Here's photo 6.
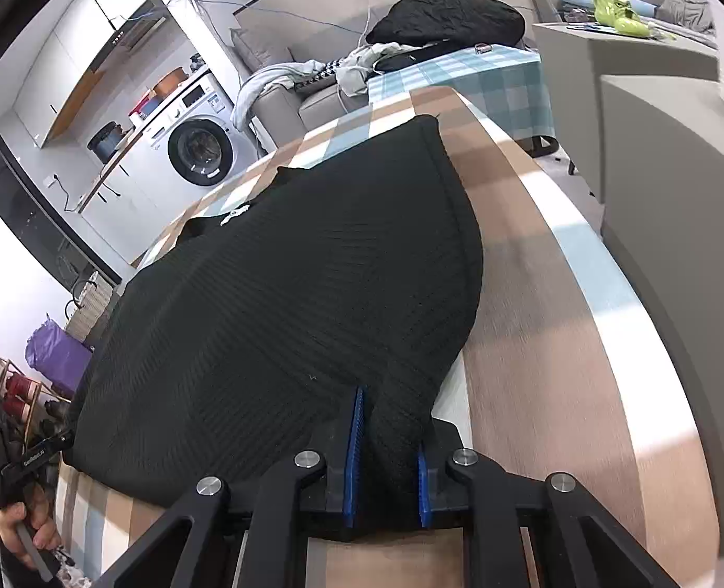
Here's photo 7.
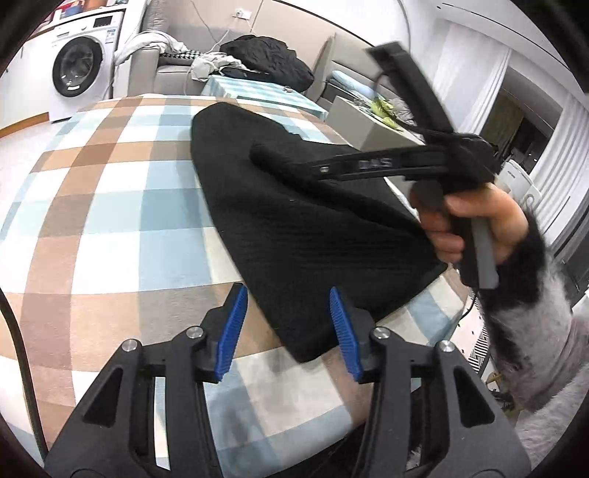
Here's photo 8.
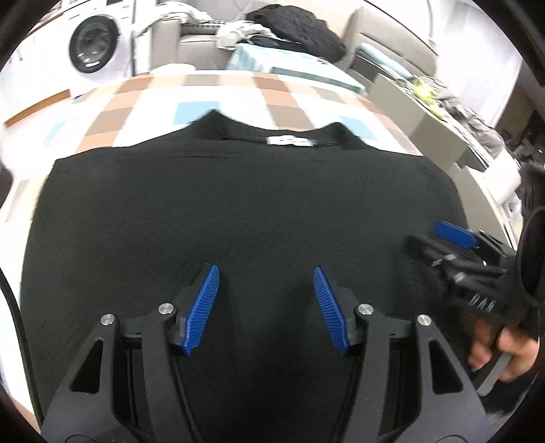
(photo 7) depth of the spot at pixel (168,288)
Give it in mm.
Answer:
174 mm
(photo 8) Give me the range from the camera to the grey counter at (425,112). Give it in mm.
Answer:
532 mm
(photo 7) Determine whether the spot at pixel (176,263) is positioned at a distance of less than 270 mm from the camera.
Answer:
yes
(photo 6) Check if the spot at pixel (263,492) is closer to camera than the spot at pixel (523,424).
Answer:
yes
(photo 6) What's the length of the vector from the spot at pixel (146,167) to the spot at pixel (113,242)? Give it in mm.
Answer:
996 mm
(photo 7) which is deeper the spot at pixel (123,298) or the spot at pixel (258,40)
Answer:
the spot at pixel (258,40)
